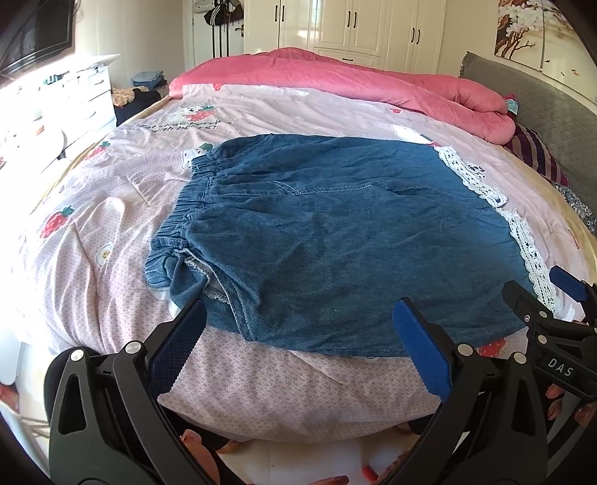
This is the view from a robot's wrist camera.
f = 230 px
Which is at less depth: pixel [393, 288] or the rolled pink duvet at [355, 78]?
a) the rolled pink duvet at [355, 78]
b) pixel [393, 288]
b)
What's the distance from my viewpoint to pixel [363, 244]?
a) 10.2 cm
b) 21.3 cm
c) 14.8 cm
b)
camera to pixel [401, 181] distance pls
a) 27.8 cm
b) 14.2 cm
a)
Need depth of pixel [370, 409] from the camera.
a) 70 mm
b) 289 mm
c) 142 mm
c)
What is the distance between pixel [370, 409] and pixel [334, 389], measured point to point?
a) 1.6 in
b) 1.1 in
a)
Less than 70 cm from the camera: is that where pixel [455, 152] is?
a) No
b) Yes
b)
